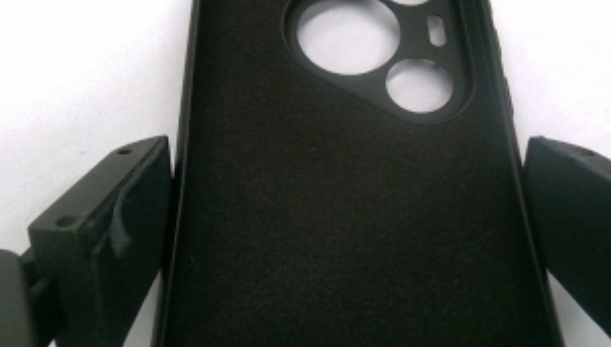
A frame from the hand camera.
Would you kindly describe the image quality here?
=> Bright background, slightly soft and grainy
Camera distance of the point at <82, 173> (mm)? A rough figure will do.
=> 110
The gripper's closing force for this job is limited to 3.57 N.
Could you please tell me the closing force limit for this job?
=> The closing force limit for this job is 3.57 N.
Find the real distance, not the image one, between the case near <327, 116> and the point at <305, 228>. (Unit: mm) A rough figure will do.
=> 26
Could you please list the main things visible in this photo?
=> Phone case, gripper fingers, white surface
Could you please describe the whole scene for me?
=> A black phone case with camera cutouts near the top lies on a plain white surface. Dark gripper fingers are visible on the left and right sides of it.
